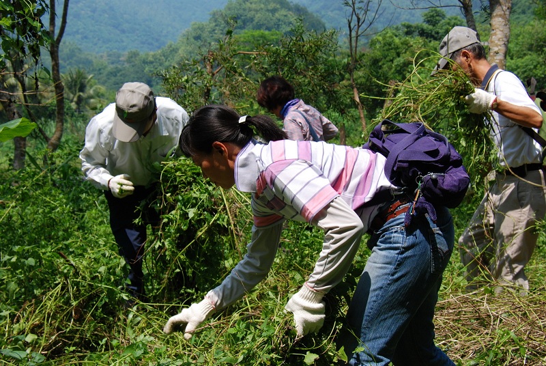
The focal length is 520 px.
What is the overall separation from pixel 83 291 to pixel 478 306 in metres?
2.19

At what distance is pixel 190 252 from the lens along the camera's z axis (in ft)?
10.2

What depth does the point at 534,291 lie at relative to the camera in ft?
10.2

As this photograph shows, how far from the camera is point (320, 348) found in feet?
5.93

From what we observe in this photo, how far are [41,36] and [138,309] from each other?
160 cm

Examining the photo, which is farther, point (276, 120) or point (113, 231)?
point (276, 120)

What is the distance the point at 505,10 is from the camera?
4797 millimetres

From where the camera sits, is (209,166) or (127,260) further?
(127,260)

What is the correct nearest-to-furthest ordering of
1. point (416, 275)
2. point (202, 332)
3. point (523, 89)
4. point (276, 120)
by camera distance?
point (416, 275), point (202, 332), point (523, 89), point (276, 120)

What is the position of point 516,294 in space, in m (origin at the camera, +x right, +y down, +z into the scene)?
(1.41, 0.65, 2.99)

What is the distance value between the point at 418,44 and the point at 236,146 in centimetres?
931

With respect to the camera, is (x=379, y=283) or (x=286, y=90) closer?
(x=379, y=283)

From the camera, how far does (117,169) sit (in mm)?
3207

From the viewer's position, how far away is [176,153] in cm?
319

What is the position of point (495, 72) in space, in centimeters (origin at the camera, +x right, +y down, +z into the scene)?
(127, -63, 295)

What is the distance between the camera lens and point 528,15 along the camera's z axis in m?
65.6

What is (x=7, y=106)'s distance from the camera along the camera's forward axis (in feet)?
15.8

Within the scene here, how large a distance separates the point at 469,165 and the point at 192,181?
1652 mm

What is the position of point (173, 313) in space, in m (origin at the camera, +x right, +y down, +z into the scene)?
(-0.61, 0.80, 3.17)

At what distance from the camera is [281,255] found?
3361mm

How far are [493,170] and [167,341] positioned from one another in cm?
215

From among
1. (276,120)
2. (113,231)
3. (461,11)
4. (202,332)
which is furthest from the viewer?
(276,120)

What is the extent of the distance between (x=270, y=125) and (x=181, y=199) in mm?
1260
